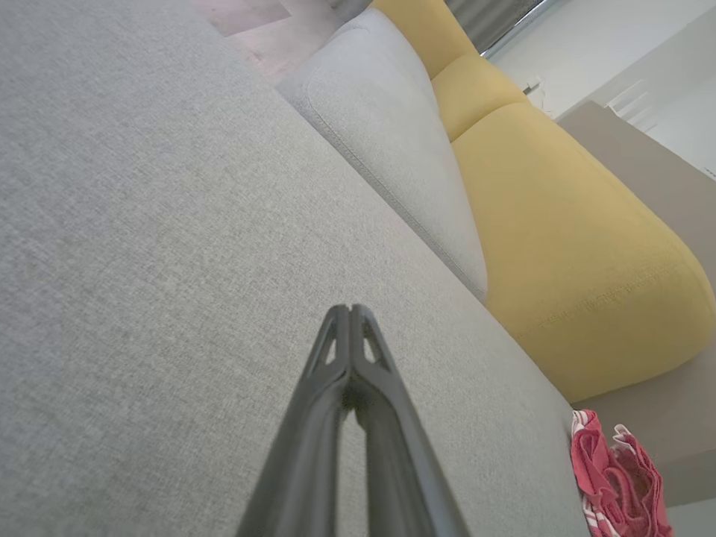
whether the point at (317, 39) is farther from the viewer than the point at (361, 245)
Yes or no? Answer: yes
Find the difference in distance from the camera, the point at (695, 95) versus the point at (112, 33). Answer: 54.5 inches
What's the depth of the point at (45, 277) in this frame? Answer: 5.0 inches
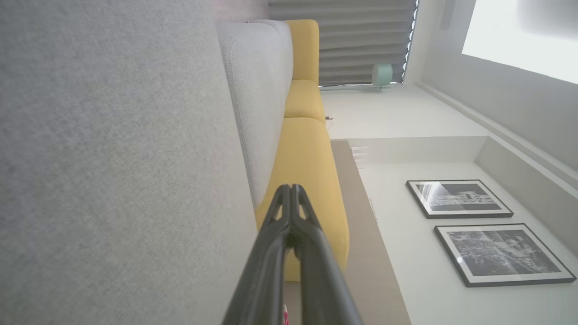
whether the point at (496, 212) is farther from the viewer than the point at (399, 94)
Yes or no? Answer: no
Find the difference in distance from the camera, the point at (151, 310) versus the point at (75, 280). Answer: 2.2 inches
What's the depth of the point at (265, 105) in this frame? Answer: 28.6 inches
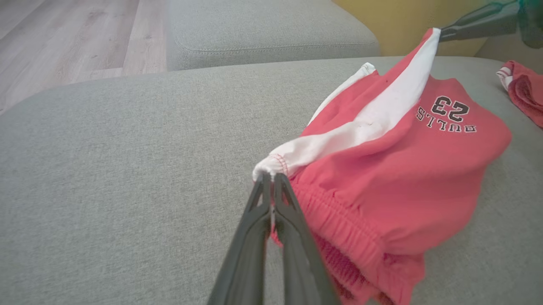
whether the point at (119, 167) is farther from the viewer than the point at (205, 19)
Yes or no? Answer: no
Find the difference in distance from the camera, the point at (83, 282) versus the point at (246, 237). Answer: 2.5 inches
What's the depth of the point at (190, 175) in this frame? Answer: 7.2 inches
